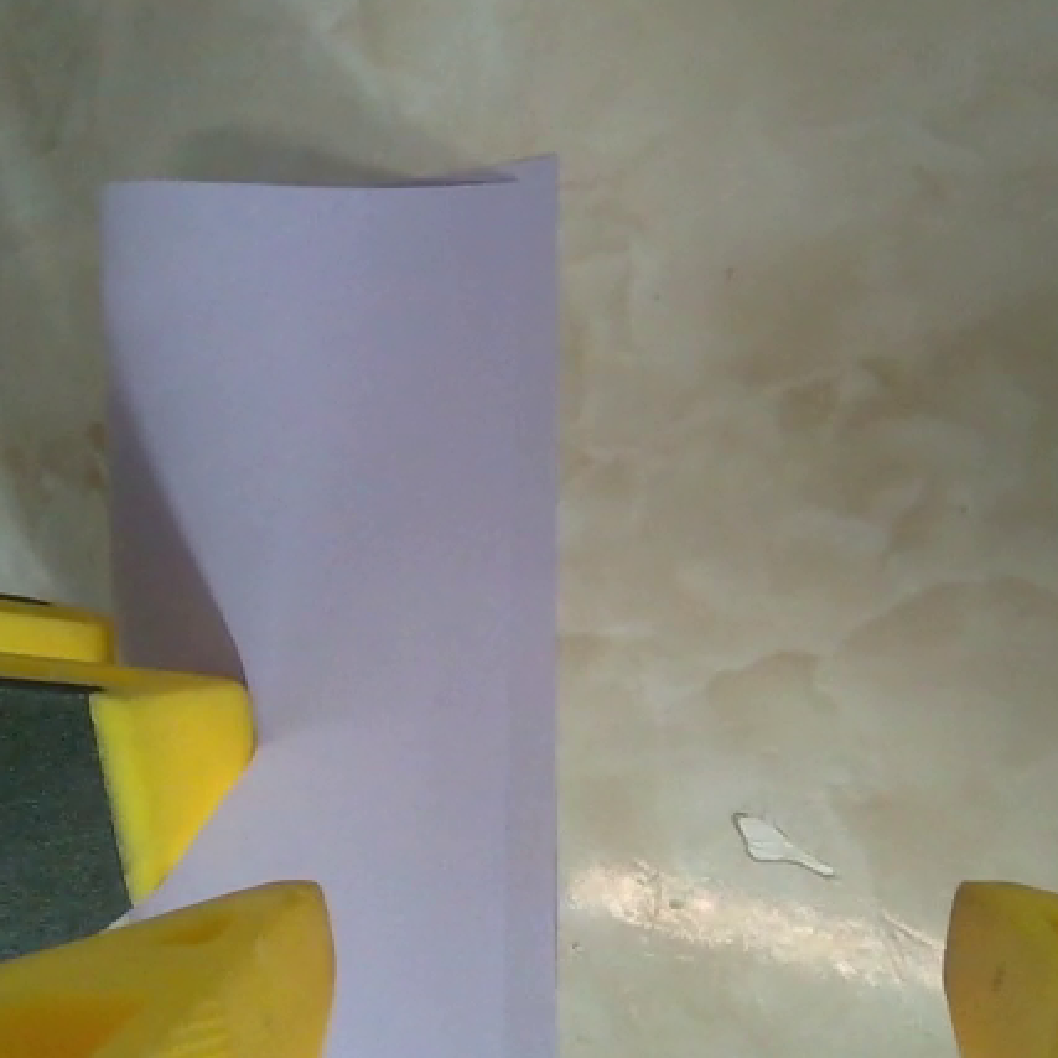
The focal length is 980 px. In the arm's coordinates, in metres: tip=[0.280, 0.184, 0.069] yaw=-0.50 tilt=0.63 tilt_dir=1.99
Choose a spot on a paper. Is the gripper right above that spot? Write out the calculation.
Paper: at (333, 355)
Spot straight below the gripper: (842, 771)
Offset right in the image ≈ -0.097 m
Offset up in the image ≈ 0.068 m
Image right, in the arm's axes = (cos(yaw), sin(yaw)) = (cos(-0.50), sin(-0.50)) = (0.878, -0.479)
Image up, in the arm's axes = (-sin(yaw), cos(yaw)) = (0.479, 0.878)
Move = offset right * image right + offset up * image up = -0.097 * (0.878, -0.479) + 0.068 * (0.479, 0.878) = (-0.053, 0.106) m
Target = tip + move = (0.280, 0.184) + (-0.053, 0.106) = (0.227, 0.290) m
Distance to move = sqrt((-0.053)^2 + 0.106^2) = 0.119 m
Lined up (within 0.02 m)? 0.119 >= 0.02, so no
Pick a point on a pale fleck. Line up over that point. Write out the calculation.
Pale fleck: at (769, 843)
Spot straight below the gripper: (842, 771)
Offset right in the image ≈ -0.011 m
Offset up in the image ≈ -0.013 m
Image right, in the arm's axes = (cos(yaw), sin(yaw)) = (cos(-0.50), sin(-0.50)) = (0.878, -0.479)
Image up, in the arm's axes = (-sin(yaw), cos(yaw)) = (0.479, 0.878)
Move = offset right * image right + offset up * image up = -0.011 * (0.878, -0.479) + (-0.013) * (0.479, 0.878) = (-0.016, -0.006) m
Target = tip + move = (0.280, 0.184) + (-0.016, -0.006) = (0.264, 0.178) m
Distance to move = sqrt((-0.016)^2 + (-0.006)^2) = 0.017 m
Lined up already (within 0.02 m)? 0.017 < 0.02, so yes
